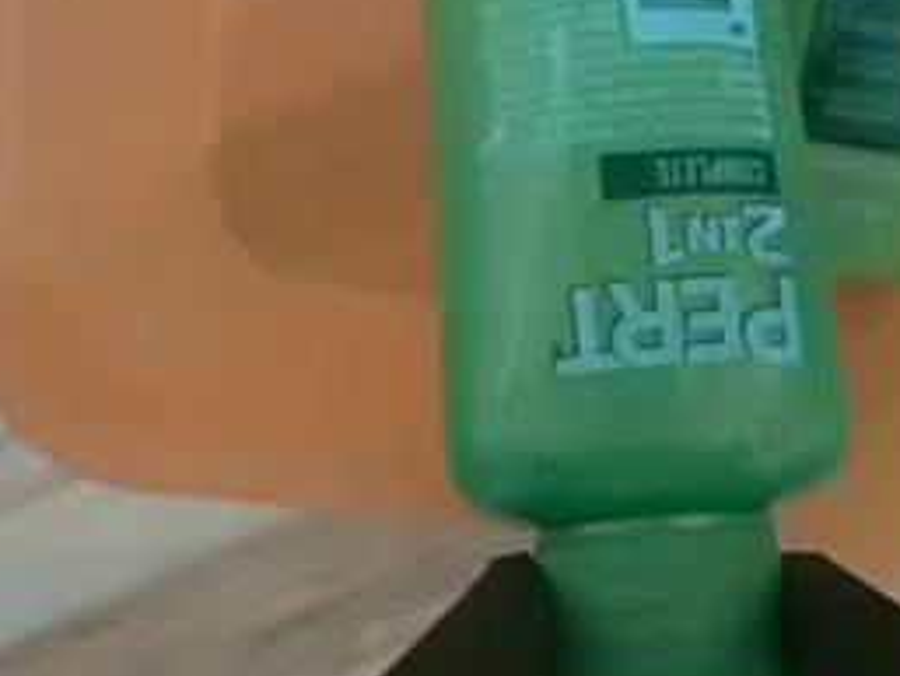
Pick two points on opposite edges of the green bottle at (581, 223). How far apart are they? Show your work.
Real size ≈ 3.1 cm
Endpoints: (444, 230), (793, 213)
Apparent size = sqrt((793 - 444)^2 + (230 - 213)^2) = 349 px
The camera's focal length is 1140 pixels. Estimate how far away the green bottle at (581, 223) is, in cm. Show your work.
Distance from the camera = focal length * real size / apparent size = 1140 * 3.1 / 349 = 10.1 cm
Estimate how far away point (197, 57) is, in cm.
16.8
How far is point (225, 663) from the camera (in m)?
0.193
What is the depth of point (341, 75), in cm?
17.0
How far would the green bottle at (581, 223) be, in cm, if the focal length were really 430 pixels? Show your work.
Distance from the camera = focal length * real size / apparent size = 430 * 3.1 / 349 = 3.8 cm
